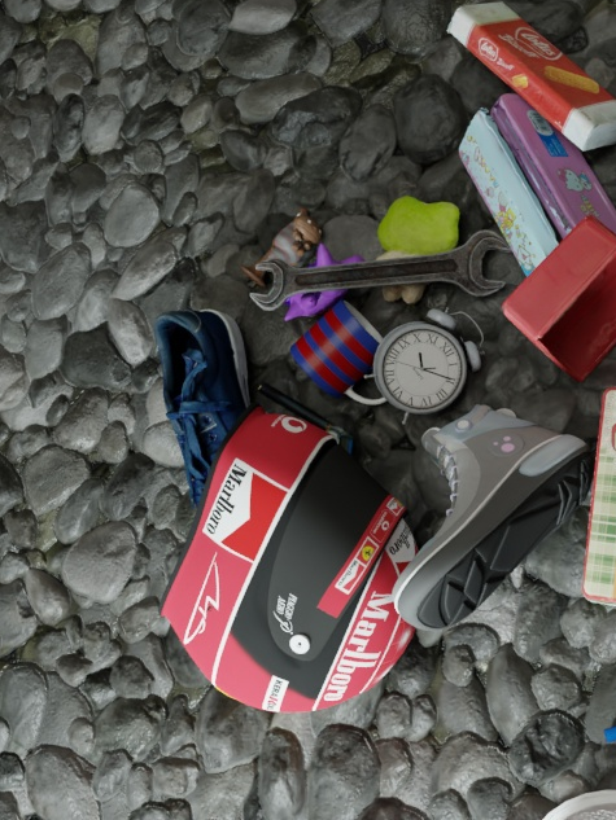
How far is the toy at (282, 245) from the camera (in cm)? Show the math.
Opposite edges: (315, 222), (254, 285)
Actual size ≈ 9.9 cm
Size in pixels = √((315 − 254)² + (285 − 222)²) = 88 px
Focal length ≈ 1190 px
Depth = focal length × actual size / size in pixels = 1190 × 9.9 / 88 = 133.9 cm
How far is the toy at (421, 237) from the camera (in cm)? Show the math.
Opposite edges: (411, 196), (411, 304)
Actual size ≈ 11.6 cm
Size in pixels = 304 − 196 = 108 px
Depth = focal length × actual size / size in pixels = 1190 × 11.6 / 108 = 127.8 cm
